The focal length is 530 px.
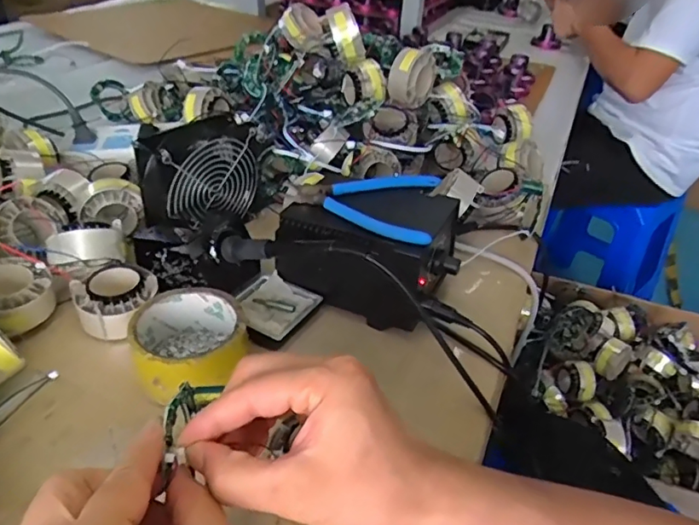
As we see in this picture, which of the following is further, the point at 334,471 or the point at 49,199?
the point at 49,199

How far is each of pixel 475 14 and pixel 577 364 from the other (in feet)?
4.010

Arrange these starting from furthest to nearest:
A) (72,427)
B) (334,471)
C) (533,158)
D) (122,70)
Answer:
(122,70) > (533,158) > (72,427) > (334,471)

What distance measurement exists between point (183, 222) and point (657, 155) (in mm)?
1157

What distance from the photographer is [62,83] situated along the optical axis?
0.902 metres

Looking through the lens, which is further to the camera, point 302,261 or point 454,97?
point 454,97

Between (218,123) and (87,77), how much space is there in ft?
1.638

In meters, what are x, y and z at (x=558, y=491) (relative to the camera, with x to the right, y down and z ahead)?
(0.121, 0.133, 0.309)

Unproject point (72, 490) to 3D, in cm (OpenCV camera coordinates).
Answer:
(-11.8, 9.7, 22.7)

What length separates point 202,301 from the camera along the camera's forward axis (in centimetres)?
44.5

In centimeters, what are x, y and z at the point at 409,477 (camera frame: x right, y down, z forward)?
(2.9, 10.4, 25.8)

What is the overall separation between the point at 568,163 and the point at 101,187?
1084 millimetres

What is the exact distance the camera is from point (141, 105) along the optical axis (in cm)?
77.5

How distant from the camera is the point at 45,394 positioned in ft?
1.321

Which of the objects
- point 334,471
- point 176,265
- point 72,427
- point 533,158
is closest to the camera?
point 334,471

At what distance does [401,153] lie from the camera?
640 mm

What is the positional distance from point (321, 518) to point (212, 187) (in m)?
0.374

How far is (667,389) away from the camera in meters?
0.924

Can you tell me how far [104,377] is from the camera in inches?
16.48

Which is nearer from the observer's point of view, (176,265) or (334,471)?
(334,471)

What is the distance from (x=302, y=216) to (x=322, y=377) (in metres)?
0.234

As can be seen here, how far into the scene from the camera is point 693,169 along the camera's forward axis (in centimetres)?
122.9

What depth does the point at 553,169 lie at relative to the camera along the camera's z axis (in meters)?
0.791
